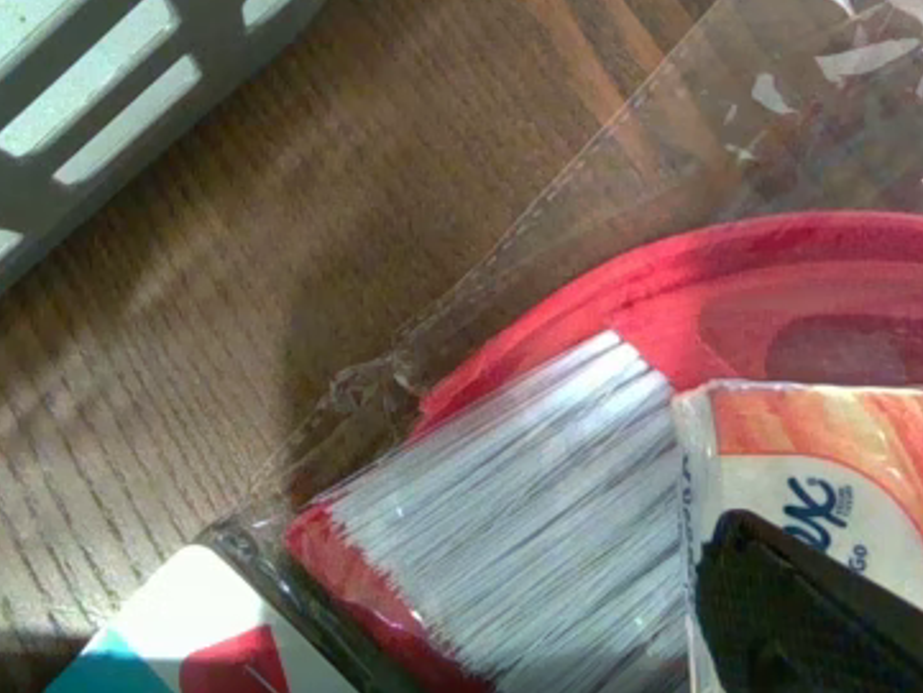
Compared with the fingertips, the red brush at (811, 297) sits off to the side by nine centimetres right.
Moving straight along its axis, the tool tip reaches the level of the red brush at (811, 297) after seven centimetres.
